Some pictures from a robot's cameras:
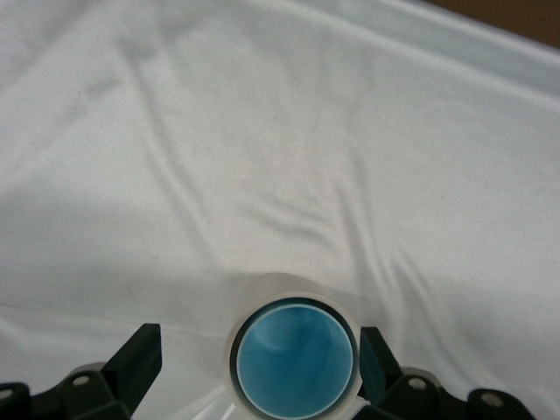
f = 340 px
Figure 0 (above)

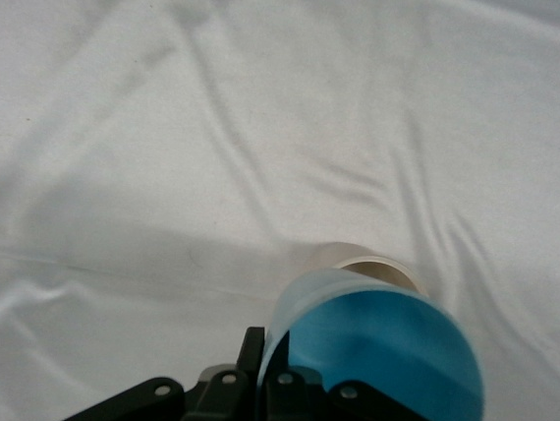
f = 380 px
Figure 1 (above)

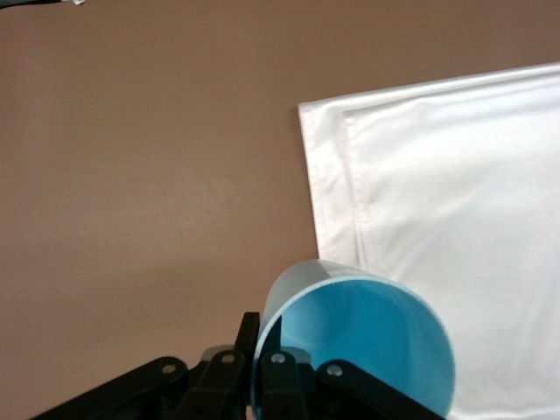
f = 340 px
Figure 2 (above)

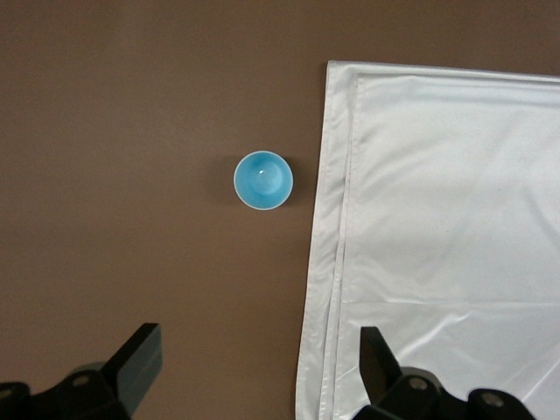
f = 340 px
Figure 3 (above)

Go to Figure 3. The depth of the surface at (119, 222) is 0.526 metres.
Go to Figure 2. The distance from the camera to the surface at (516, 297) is 0.359 metres.
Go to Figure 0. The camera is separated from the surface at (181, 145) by 0.293 metres.
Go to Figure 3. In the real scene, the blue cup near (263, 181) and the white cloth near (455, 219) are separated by 0.307 metres, point to point.
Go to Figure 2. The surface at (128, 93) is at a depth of 0.367 metres.
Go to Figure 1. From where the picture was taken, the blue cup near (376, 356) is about 0.188 metres away.
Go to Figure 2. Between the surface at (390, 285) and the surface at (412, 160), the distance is 0.238 metres.
